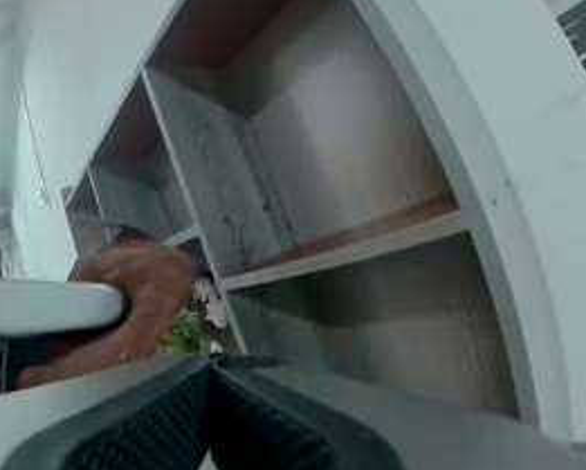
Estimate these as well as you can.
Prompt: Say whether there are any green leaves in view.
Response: Yes, there are green leaves in view.

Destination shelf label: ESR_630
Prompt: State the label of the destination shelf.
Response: The destination shelf label is ESR_630.

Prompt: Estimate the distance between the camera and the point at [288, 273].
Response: Approx. 286 millimetres

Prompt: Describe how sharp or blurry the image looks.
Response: Soft and somewhat blurry

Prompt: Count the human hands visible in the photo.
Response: One hand

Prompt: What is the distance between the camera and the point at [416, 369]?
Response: Approx. 392 millimetres

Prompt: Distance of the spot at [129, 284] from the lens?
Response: Approx. 184 millimetres

